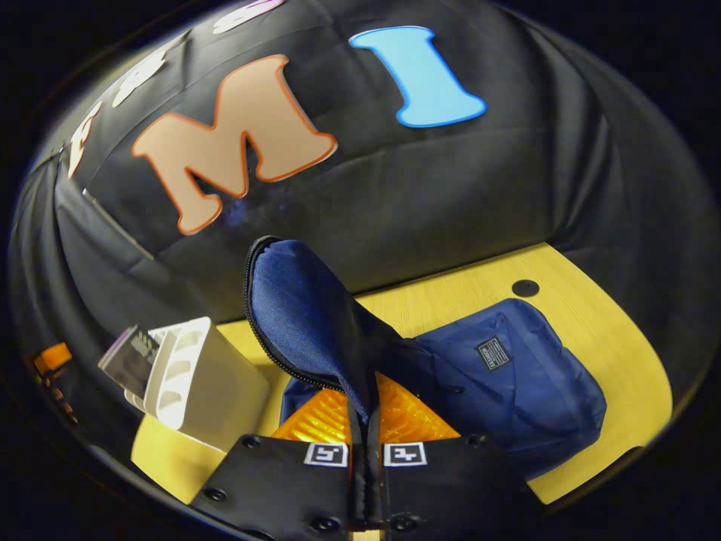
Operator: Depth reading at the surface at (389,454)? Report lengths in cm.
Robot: Approximately 5.8 centimeters
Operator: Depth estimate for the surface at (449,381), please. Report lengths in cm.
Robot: Approximately 24.0 centimeters
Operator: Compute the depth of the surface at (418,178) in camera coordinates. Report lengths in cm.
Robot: Approximately 35.1 centimeters
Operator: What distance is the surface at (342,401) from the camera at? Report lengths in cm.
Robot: Approximately 10.0 centimeters
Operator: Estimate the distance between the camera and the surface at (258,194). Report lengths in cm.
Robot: Approximately 35.7 centimeters
